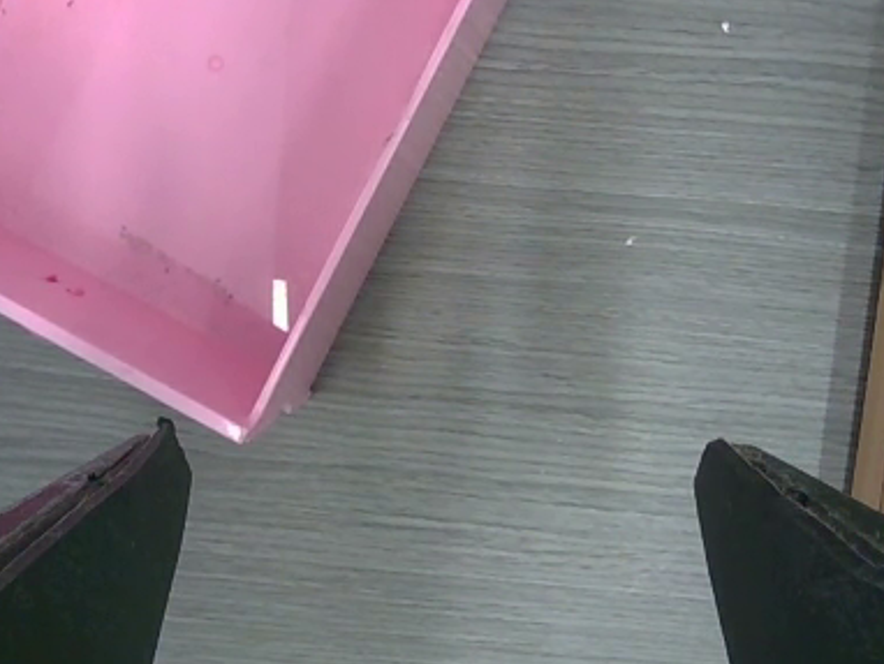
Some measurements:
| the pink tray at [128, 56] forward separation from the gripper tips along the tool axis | 6.9 inches |
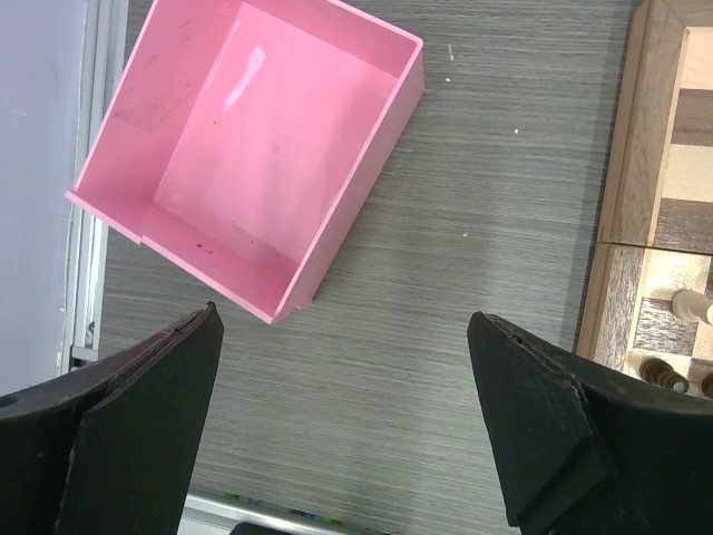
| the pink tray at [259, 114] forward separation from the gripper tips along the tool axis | 7.8 inches |
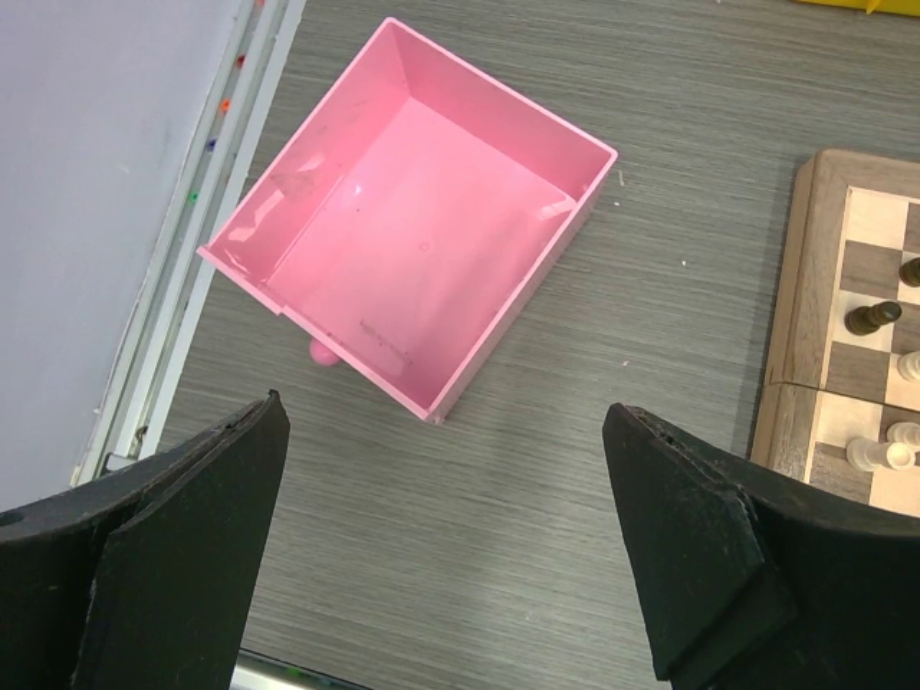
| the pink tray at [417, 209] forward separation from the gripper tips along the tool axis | 8.5 inches |
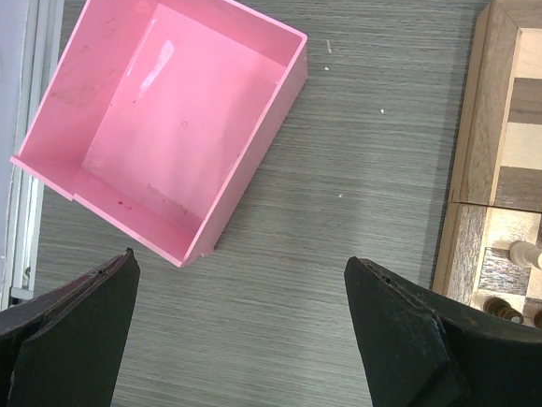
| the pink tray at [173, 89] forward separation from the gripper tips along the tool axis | 8.0 inches |
